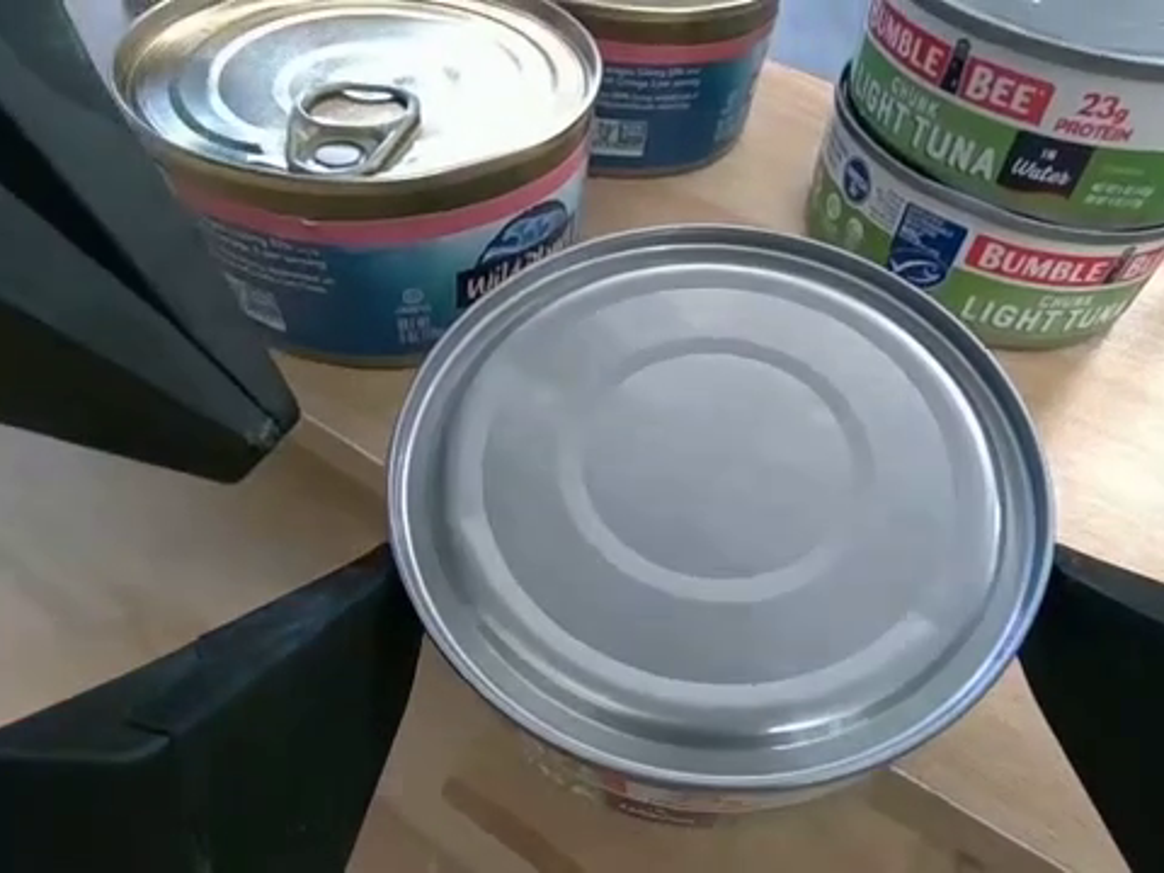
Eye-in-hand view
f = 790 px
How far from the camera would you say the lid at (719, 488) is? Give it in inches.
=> 3.8
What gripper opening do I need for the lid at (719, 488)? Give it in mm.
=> 78
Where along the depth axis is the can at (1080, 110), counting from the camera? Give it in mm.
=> 130
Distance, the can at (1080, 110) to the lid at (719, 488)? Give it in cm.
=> 9.4
